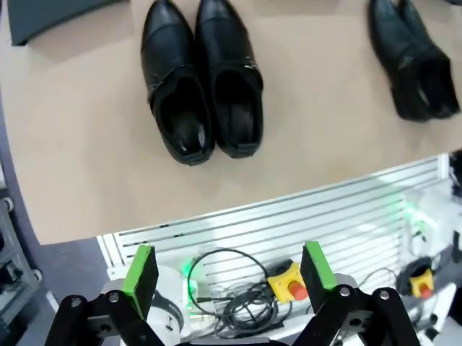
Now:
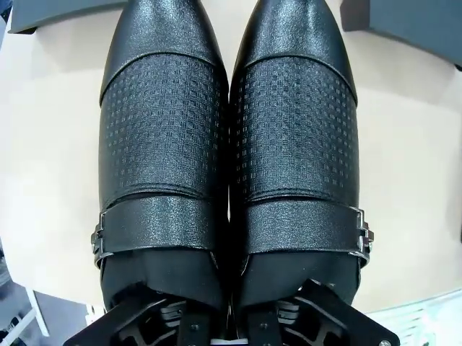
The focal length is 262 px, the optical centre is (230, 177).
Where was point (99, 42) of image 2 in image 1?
[80, 38]
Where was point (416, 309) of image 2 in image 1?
[393, 202]
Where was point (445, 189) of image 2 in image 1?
[363, 78]
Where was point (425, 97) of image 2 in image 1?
[322, 15]
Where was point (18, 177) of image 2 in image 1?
[35, 150]
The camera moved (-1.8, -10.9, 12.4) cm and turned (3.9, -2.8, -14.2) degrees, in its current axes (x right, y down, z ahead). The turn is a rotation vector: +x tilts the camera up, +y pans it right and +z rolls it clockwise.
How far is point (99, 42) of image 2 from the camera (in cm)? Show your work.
In image 1: (80, 38)
Lens distortion: too large to triangulate
Depth by eye ≈ 26.8 cm
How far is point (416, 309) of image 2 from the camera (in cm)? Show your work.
In image 1: (393, 202)
Lens distortion: too large to triangulate
Depth by eye ≈ 48.8 cm
